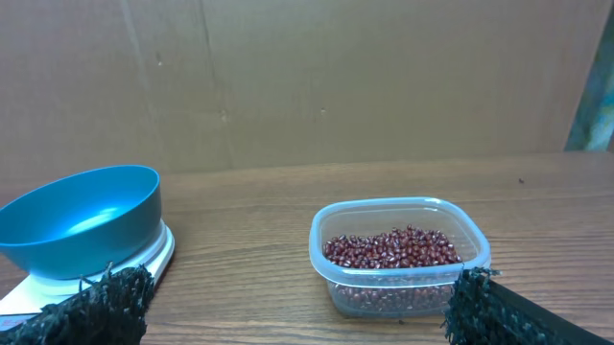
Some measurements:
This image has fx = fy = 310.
Prompt: For horizontal alignment with the stationary gripper, must the blue bowl located at column 92, row 199 be moved to the left?
Response: no

Prompt: Would the white scale located at column 39, row 291 have to shift to the right or to the left to be centred horizontally in the shot?
Response: right

Prompt: Should the blue bowl located at column 92, row 199 go down or up in the frame in order to reach the white scale located at column 39, row 291?
Response: down

